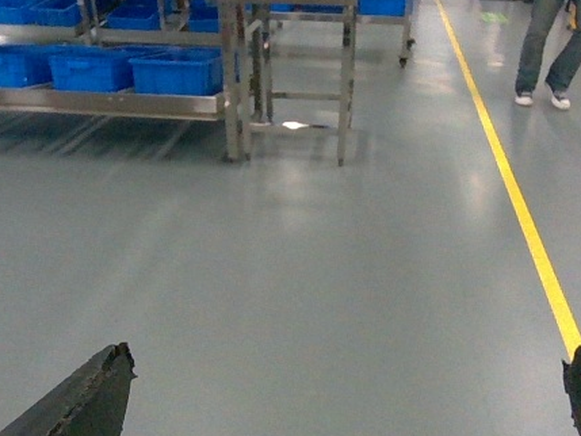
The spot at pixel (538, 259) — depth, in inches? 76.7 inches
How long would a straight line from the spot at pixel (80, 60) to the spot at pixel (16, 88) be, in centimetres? 34.8 centimetres
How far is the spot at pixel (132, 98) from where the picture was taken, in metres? 2.483 metres
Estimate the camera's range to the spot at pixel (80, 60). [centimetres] 250.4 centimetres
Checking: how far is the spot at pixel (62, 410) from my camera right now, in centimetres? 7.8 centimetres
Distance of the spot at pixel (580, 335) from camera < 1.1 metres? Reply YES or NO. NO
